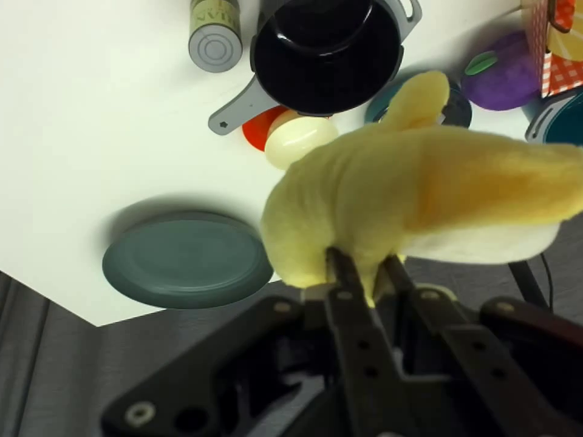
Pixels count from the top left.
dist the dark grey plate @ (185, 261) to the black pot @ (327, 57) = 399 millimetres
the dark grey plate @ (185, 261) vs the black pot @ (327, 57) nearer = The black pot
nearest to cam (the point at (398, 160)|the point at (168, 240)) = The point at (398, 160)
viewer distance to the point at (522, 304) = 123 millimetres
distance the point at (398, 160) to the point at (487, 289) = 1093 millimetres
